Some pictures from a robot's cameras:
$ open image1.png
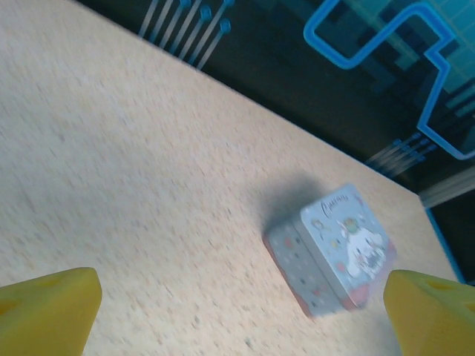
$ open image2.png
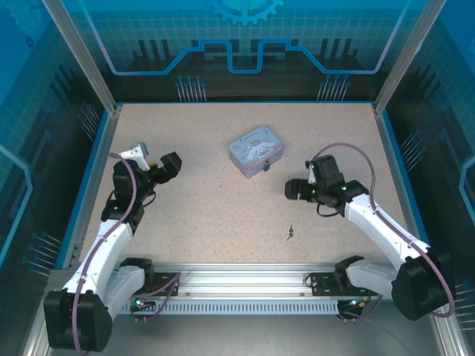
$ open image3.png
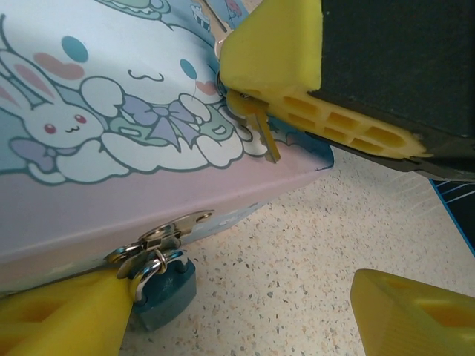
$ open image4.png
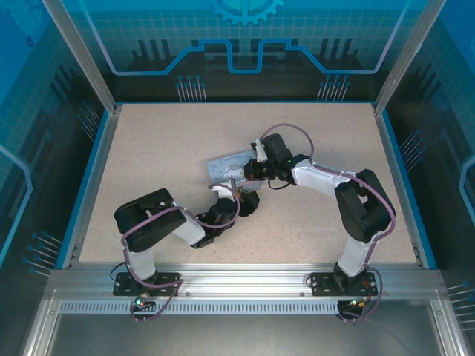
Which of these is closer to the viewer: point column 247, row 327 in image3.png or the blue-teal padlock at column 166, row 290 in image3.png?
the blue-teal padlock at column 166, row 290 in image3.png
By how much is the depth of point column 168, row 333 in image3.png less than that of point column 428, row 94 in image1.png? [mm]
475 mm
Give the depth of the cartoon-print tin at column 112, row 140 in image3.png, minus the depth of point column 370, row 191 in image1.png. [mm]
-610 mm
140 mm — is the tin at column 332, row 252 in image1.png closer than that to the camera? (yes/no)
no
